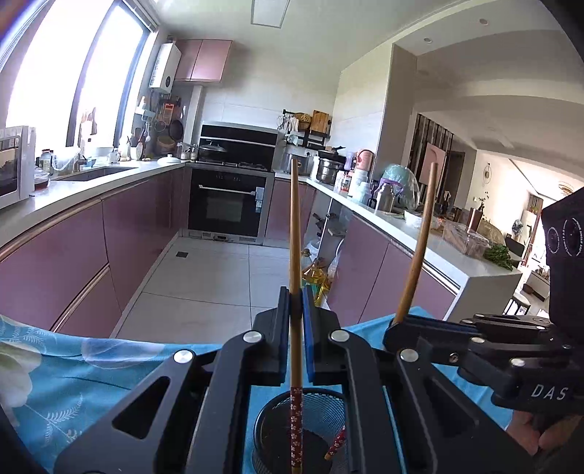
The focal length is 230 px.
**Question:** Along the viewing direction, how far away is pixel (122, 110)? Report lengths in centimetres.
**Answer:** 141.2

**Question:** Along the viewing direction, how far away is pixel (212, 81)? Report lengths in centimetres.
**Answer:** 193.2

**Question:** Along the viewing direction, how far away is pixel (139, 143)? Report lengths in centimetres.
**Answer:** 161.6

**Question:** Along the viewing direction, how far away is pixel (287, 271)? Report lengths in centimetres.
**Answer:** 204.0

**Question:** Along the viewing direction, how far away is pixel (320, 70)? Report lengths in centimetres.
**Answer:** 228.9

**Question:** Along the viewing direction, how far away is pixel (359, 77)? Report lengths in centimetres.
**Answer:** 184.4

